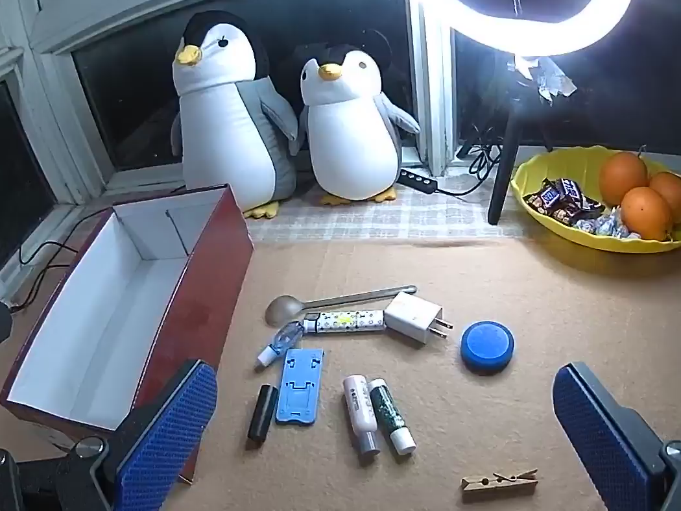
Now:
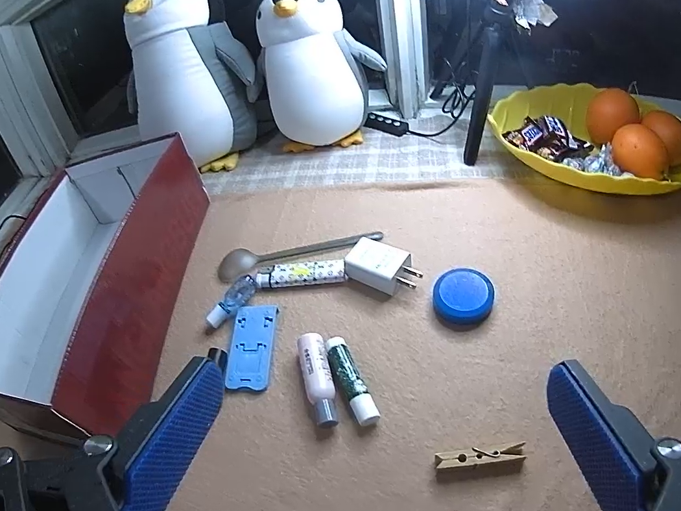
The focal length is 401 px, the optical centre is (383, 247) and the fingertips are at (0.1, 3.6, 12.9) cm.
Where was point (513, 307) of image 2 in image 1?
[529, 355]
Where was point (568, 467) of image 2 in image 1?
[573, 490]
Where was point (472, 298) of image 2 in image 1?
[495, 347]
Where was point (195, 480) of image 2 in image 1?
[244, 499]
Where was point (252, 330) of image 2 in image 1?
[301, 370]
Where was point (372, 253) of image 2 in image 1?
[409, 306]
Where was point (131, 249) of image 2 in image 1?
[185, 291]
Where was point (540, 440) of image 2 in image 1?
[549, 468]
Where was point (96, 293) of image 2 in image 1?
[160, 333]
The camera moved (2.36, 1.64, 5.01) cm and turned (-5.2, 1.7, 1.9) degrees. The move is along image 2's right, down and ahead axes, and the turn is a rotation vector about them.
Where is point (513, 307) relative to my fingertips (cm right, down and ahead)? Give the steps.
In image 1: (529, 355)
Lens distortion: small
Corrected for the turn = (529, 355) rotated by (5.2, -1.7, -1.9) degrees = (516, 311)
Shift in y = 311 - 307 = 4 px, too small to triangulate
Estimated depth ~ 31.9 cm
Right of the camera ~ 10.8 cm
Down from the camera ~ 5.0 cm
From the fingertips = (right, down, depth) - fingertips = (10.8, 5.0, 31.9) - (0.1, 3.6, 12.9) = (10.7, 1.4, 19.0) cm
Between the fingers? no
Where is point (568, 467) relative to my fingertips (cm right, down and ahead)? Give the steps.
In image 1: (573, 490)
Lens distortion: too large to triangulate
Estimated depth ~ 22.2 cm
Right of the camera ~ 12.6 cm
Down from the camera ~ 15.0 cm
From the fingertips = (right, down, depth) - fingertips = (12.6, 15.0, 22.2) - (0.1, 3.6, 12.9) = (12.5, 11.4, 9.3) cm
Between the fingers? no
